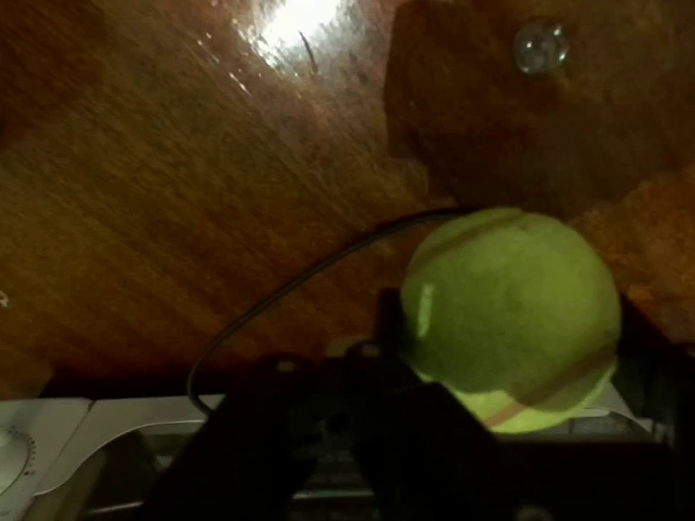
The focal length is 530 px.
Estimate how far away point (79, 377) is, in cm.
29.6
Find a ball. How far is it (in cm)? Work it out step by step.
Position in the image: (512, 290)
Opposite edges: (418, 244), (605, 385)
Size in the image = sqrt((605 - 418)^2 + (385 - 244)^2) = 234 px
Physical size: about 6.1 cm
Distance from the camera = focal length * physical size / size in the image = 530 * 6.1 / 234 = 13.8 cm
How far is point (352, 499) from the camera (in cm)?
24.5
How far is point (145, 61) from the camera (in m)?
0.19
